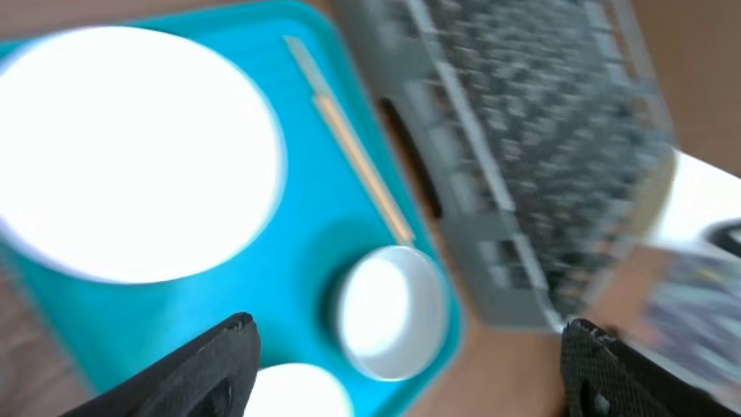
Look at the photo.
(1) Tell the distance of the fingers tips to the teal tray at (121, 325). Measure in centimeters. Return JSON.
Solution: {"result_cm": 29}
